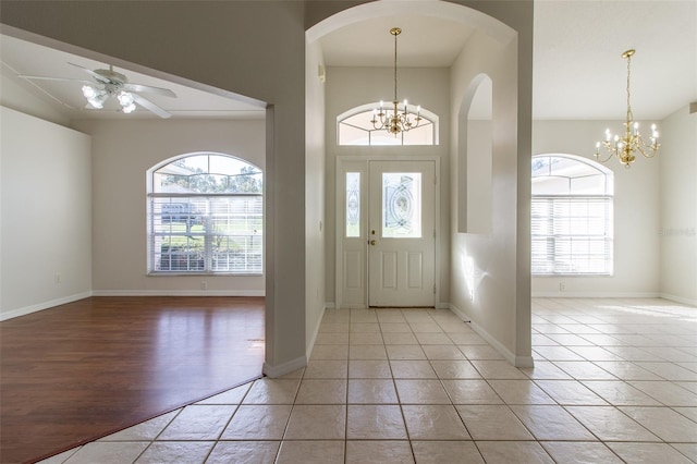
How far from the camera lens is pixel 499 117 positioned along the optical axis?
3.25 meters

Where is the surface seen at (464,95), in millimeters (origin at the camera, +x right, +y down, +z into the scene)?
(1535, -1808, 4266)

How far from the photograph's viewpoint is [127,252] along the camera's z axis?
18.6 ft

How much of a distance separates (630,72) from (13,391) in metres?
7.60

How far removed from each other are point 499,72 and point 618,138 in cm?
238

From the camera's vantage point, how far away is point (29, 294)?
183 inches

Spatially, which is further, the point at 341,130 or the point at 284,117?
the point at 341,130

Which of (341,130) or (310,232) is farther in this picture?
(341,130)

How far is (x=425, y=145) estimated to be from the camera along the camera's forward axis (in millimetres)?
4953

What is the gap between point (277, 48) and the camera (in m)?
2.67

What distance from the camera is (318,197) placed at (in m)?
3.94

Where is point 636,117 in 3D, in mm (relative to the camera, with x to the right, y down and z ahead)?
(4928, -1966, 5516)

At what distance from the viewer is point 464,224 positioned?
4.48 metres

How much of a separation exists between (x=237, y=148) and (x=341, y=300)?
323 cm

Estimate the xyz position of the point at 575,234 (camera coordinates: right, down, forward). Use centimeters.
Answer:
(408, 5, 579)

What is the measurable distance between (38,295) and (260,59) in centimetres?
503

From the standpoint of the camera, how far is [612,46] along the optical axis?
404 centimetres

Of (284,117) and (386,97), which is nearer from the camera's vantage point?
(284,117)

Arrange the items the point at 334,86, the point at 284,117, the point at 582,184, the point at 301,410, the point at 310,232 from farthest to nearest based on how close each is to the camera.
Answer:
the point at 582,184
the point at 334,86
the point at 310,232
the point at 284,117
the point at 301,410

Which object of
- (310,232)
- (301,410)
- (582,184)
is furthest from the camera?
(582,184)

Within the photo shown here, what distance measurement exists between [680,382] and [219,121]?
6651 millimetres

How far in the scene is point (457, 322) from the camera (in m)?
4.18

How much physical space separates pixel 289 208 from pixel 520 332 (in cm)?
232
